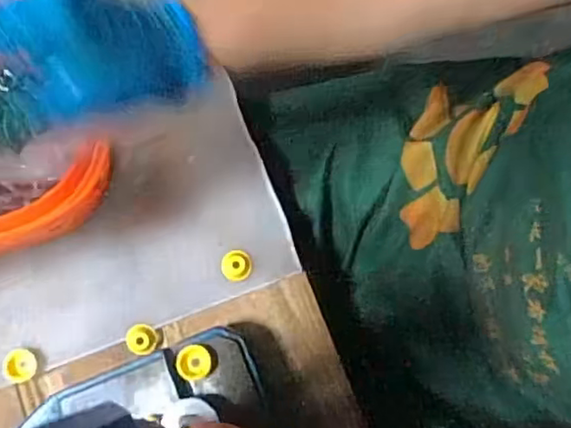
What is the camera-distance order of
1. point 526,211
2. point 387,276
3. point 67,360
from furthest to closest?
point 387,276
point 67,360
point 526,211

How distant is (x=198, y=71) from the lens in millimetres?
312

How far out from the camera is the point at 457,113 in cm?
54.1

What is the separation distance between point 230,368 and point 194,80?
0.754 feet

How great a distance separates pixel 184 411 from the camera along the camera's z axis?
422mm

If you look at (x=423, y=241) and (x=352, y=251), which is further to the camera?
(x=352, y=251)

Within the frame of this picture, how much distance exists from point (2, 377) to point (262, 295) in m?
0.219

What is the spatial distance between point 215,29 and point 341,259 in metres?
0.304

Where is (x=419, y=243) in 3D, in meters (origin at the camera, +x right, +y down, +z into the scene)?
(0.115, 0.025, 0.518)

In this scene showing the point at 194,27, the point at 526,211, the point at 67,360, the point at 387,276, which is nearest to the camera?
the point at 194,27

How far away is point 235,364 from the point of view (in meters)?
0.451

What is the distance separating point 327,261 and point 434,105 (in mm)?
172

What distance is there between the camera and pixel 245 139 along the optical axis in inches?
20.70

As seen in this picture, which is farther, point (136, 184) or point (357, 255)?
point (357, 255)

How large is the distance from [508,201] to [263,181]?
20.0 centimetres

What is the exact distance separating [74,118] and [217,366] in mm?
233

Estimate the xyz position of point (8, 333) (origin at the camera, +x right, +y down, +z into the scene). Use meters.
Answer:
(-0.227, 0.098, 0.494)

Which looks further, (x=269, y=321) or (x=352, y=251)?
(x=352, y=251)

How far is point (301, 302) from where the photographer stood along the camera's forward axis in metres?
0.505

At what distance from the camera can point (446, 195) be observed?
499 millimetres

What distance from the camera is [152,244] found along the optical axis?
52.0 centimetres

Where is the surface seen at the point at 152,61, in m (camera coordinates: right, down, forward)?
(-0.066, -0.076, 0.298)

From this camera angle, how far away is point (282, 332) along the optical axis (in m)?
0.499
